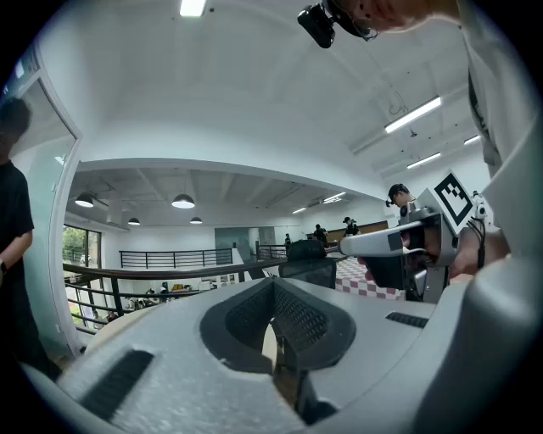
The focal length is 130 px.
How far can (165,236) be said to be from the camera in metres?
5.34

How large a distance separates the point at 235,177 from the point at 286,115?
2982mm

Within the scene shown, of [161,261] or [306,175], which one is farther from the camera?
[161,261]

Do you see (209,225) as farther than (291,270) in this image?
Yes

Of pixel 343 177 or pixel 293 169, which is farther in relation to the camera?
pixel 343 177

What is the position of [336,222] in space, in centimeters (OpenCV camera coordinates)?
(361.5, 39.5, 678.9)

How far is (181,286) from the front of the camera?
310.67 inches

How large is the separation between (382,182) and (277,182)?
4586 mm

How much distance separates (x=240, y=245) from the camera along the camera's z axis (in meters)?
7.45

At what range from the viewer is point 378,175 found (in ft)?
14.29

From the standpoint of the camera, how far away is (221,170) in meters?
1.57

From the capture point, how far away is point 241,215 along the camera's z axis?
7374 mm

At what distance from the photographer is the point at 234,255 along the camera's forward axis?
647.6 cm

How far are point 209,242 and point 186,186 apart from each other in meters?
3.27

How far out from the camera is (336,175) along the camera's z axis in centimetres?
255.9

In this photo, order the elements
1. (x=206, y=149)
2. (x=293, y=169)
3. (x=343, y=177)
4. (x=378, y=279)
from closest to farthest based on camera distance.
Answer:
(x=378, y=279) → (x=206, y=149) → (x=293, y=169) → (x=343, y=177)

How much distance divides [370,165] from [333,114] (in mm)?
2903

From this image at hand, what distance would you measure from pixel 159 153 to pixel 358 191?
12.987ft

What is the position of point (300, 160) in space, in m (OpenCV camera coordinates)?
(0.491, -0.953, 2.089)

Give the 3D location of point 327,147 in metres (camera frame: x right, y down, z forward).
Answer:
(1.301, -1.591, 2.663)

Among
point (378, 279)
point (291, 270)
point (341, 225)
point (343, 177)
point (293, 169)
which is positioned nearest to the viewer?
point (378, 279)

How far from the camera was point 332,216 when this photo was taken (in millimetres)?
7051

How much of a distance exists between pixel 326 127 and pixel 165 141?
3.31m
